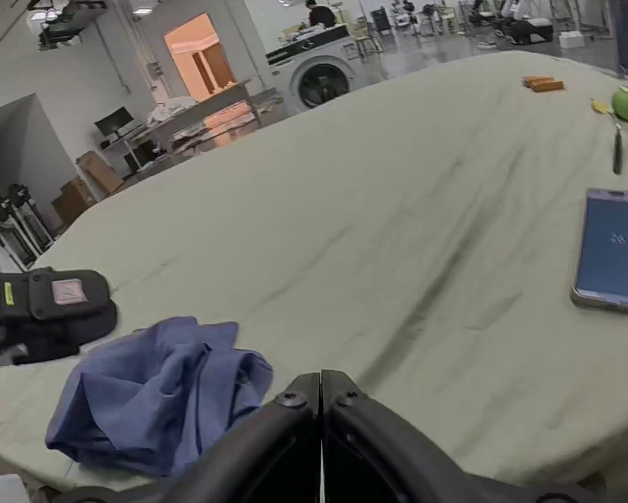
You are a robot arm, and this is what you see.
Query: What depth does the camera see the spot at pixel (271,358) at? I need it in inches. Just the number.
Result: 11.7
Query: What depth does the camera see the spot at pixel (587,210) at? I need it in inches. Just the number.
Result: 9.9
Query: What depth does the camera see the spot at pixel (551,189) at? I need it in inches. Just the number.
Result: 12.2
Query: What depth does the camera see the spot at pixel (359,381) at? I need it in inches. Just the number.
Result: 9.6
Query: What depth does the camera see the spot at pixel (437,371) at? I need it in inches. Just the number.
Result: 8.7
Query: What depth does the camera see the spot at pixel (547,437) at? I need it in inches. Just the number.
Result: 5.8
